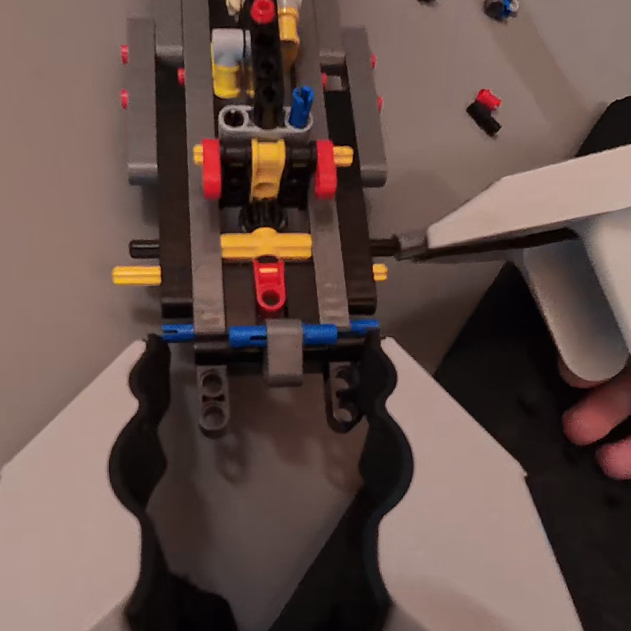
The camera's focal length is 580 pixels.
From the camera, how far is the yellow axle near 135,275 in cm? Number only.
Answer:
15
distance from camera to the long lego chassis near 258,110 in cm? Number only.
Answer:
15
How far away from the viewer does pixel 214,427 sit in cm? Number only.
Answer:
14
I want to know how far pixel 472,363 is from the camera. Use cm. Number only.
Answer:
20
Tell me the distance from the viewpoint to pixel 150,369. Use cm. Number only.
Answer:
12
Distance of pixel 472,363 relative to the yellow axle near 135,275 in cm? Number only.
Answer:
12
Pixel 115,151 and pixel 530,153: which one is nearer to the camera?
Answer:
pixel 115,151
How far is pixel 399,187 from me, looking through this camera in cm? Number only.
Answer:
23
